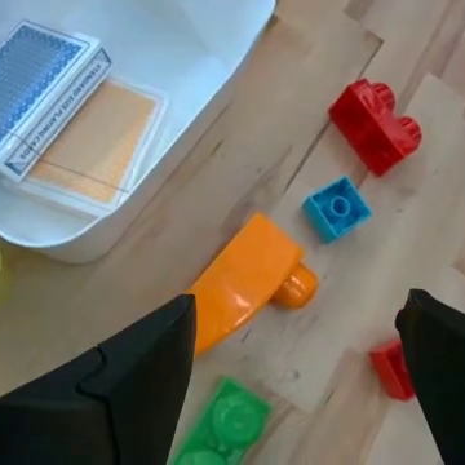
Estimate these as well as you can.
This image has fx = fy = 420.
Which side of the frame, left or right, would you cut away to lose the orange block at <251, 277> while keeping the blue block at <335, 209>?

left

If the image were flipped left-to-right, on which side of the orange block at <251, 277> would the blue block at <335, 209> be, right or left?

left

